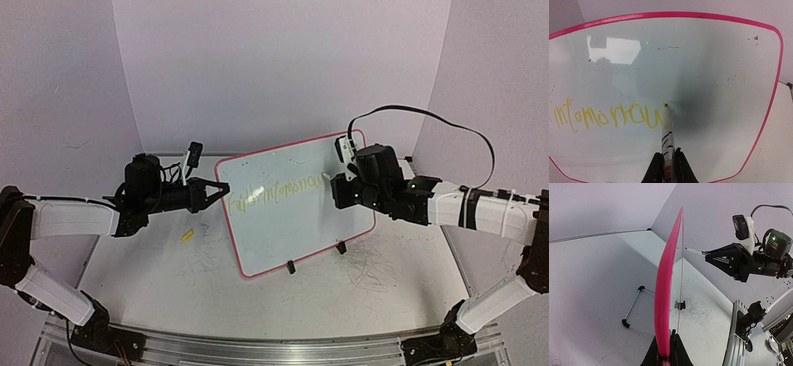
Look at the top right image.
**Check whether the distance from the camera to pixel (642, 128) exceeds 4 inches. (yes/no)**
yes

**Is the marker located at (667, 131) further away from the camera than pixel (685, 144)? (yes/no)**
no

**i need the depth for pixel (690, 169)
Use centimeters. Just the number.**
7.3

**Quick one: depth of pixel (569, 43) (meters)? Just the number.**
0.110

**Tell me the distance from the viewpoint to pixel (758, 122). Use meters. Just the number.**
0.175

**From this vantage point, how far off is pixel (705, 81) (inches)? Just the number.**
5.5

